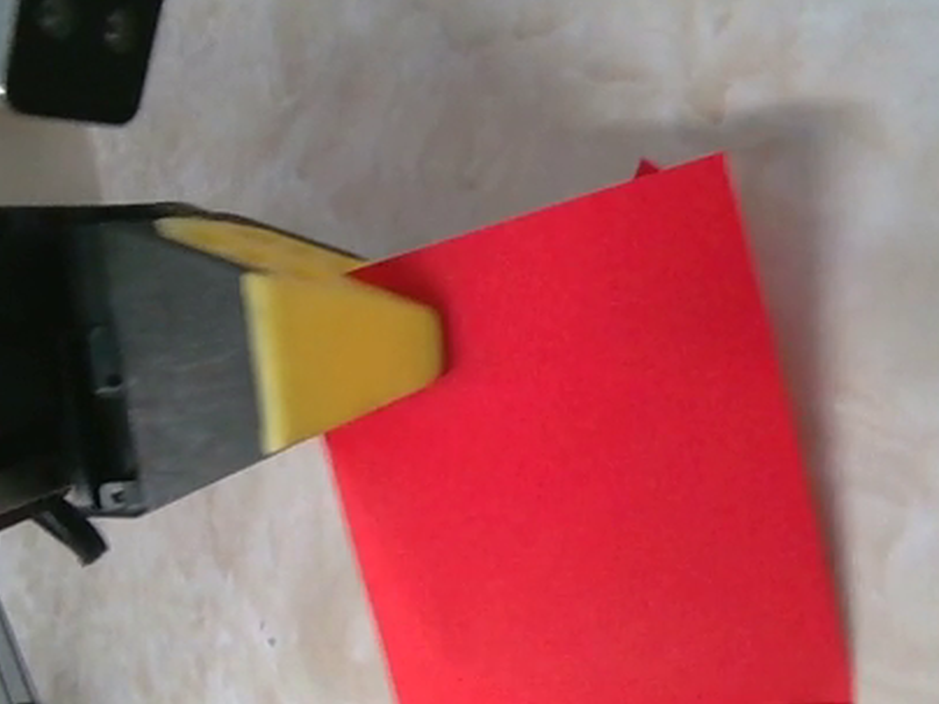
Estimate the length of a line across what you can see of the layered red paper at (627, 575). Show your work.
True span ~ 9.5 cm
Edges: (382, 634), (818, 530)
Span in pixels = sqrt((818 - 382)**2 + (634 - 530)**2) = 448 px
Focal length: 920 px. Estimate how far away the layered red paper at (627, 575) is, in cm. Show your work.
Distance from the camera = focal length * true span / span in pixels = 920 * 9.5 / 448 = 19.5 cm
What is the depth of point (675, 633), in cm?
17.5
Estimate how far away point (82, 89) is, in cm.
19.5
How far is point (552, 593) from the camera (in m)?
0.18
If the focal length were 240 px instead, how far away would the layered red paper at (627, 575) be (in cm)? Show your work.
Distance from the camera = focal length * true span / span in pixels = 240 * 9.5 / 448 = 5.1 cm
